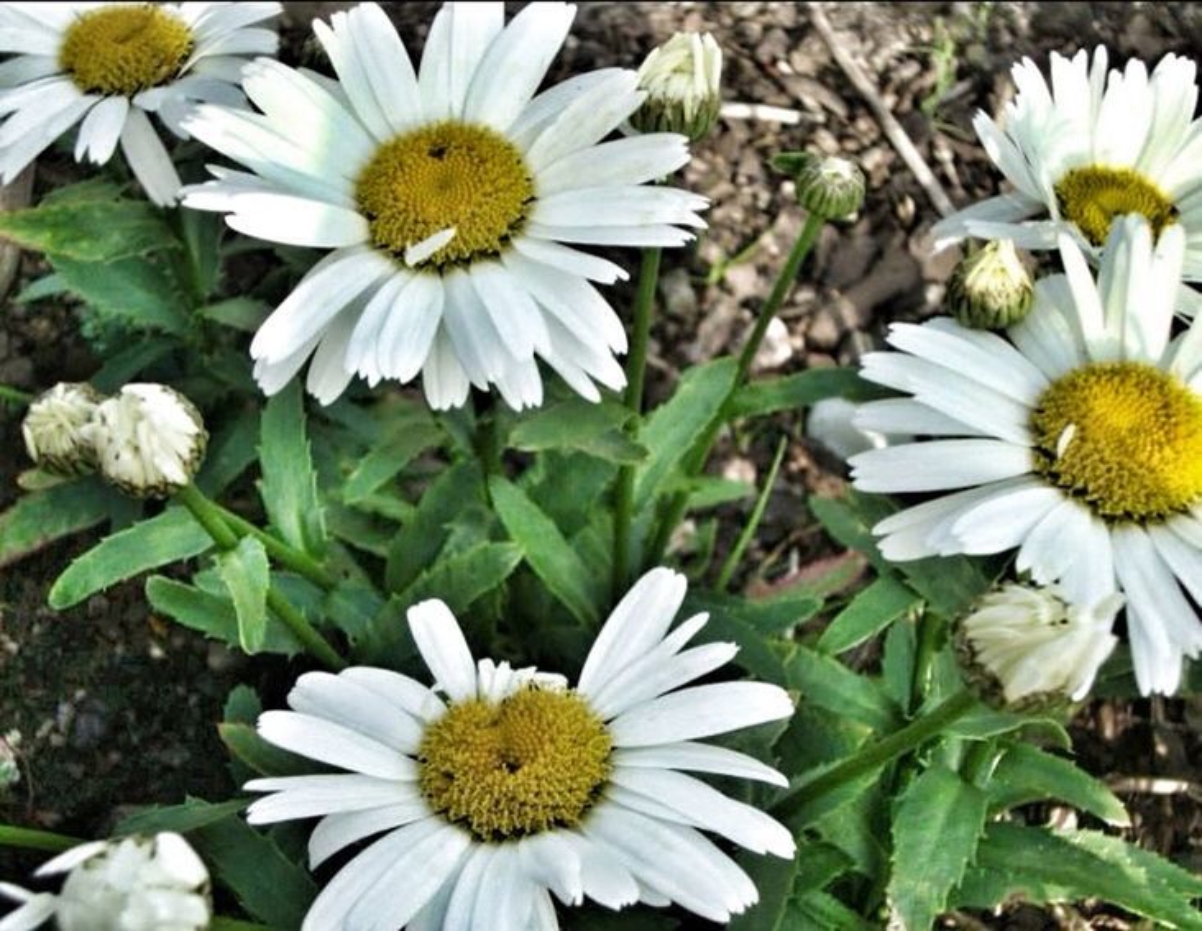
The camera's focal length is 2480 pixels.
Width of the daisy bud seen at (1035, 646) please. (in m) Leave out the unit.
0.021

Check whether the green bud seen at (990, 288) measures more than 0.03 m from side to side. (Y/N)
N

Determine the physical width of the green leaf seen at (289, 473). (in m) Leave out the unit.
0.008

how far is it the green bud seen at (990, 288) to the daisy bud seen at (1035, 646)
(in m) Leave out the unit.
0.067

Depth check: which is nearer the camera, the daisy bud seen at (1035, 646) or the flower stem seen at (736, 385)?
daisy bud

